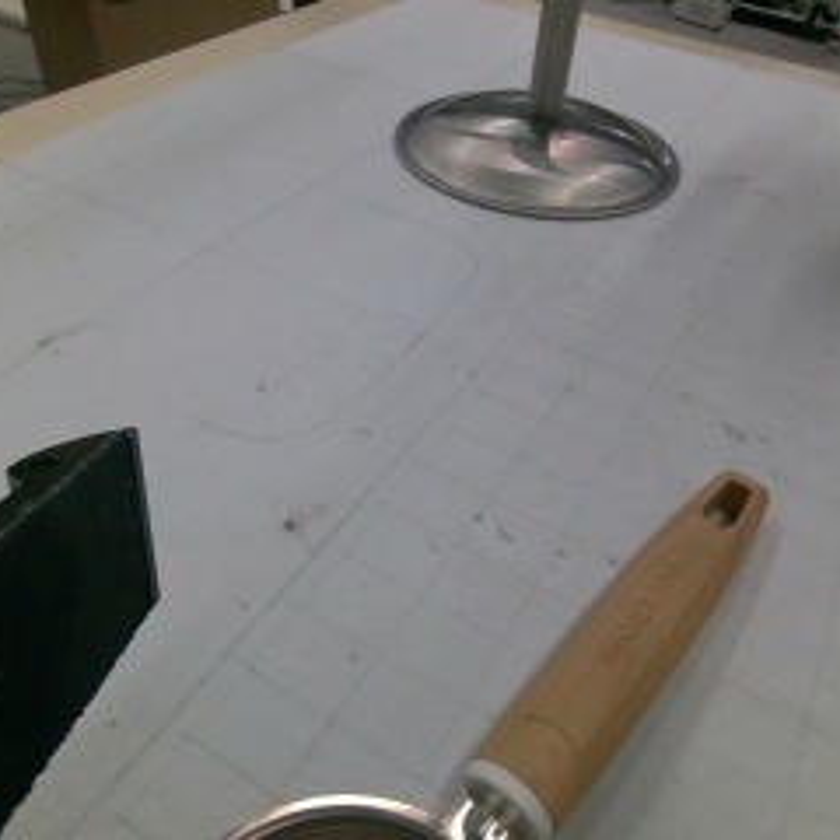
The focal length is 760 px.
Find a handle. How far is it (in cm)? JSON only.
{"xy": [558, 736], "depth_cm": 15.1}
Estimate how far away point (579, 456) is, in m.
0.237
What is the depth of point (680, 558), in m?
0.191
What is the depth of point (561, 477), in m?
0.230
